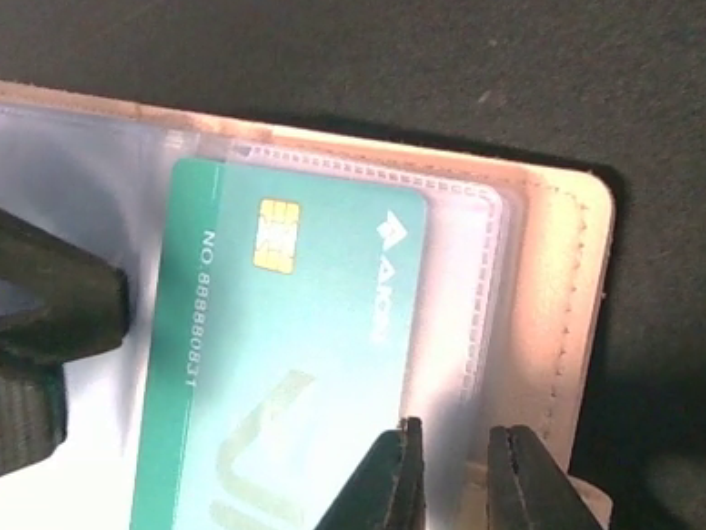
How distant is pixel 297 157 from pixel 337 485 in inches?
1.98

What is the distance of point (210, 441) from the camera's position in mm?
122

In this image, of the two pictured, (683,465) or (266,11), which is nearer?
(683,465)

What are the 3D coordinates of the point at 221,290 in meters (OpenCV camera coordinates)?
(-0.021, 0.004, 0.120)

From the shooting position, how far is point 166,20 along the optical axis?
0.147m

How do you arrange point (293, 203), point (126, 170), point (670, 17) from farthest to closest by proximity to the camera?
point (126, 170) → point (293, 203) → point (670, 17)

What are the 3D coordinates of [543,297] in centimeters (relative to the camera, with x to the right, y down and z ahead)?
(2.5, 0.4, 9.4)

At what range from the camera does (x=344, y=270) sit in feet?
0.342

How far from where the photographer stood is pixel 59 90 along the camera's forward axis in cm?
16.8

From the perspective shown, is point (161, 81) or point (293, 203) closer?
point (293, 203)

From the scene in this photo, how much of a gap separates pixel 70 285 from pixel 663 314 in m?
0.104

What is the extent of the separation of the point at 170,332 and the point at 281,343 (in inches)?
1.03

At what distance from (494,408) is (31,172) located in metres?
0.117

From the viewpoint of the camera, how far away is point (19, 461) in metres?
0.113

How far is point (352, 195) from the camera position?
10.4 centimetres

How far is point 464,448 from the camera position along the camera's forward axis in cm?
9.6

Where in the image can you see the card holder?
(561,272)

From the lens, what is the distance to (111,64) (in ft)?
0.518
